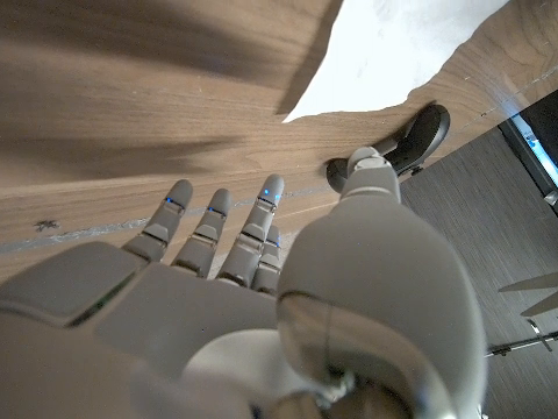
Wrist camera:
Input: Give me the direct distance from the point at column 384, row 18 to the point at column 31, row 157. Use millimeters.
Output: Straight line: 202mm.
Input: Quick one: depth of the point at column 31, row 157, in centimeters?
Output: Maybe 12.7cm.
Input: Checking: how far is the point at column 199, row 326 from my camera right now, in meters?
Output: Maybe 0.061m.
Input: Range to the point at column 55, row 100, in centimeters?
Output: Approximately 10.8cm.
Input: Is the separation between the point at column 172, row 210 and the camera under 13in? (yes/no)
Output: Yes
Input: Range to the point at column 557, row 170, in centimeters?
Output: Roughly 123.7cm.
